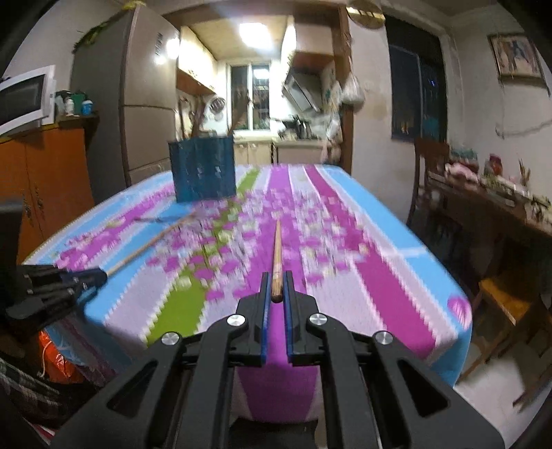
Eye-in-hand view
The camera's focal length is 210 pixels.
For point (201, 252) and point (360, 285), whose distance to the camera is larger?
Point (201, 252).
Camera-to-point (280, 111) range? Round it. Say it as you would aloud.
Three hundred thirty centimetres.
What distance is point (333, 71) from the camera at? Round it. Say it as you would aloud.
One hundred fifty-six centimetres.
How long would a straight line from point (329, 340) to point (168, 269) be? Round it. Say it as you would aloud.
Twenty-two centimetres.
